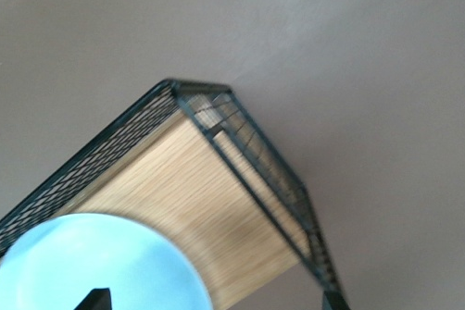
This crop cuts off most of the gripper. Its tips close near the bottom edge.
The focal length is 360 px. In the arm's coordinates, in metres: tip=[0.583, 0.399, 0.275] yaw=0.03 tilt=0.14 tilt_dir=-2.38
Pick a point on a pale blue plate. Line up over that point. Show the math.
Pale blue plate: at (71, 255)
Spot straight below the gripper: (244, 213)
Gap right in the image ≈ -0.141 m
Gap up in the image ≈ -0.035 m
Image right, in the arm's axes = (cos(yaw), sin(yaw)) = (cos(0.03), sin(0.03)) = (1.000, 0.030)
Image up, in the arm's axes = (-sin(yaw), cos(yaw)) = (-0.030, 1.000)
Move = gap right · image right + gap up · image up = -0.141 · (1.000, 0.030) + (-0.035) · (-0.030, 1.000) = (-0.140, -0.039) m
New position = tip + move = (0.583, 0.399) + (-0.140, -0.039) = (0.443, 0.360) m
Distance to move = √((-0.140)² + (-0.039)²) = 0.145 m
Lined up to begin with (within 0.02 m)? 0.145 ≥ 0.02, so no
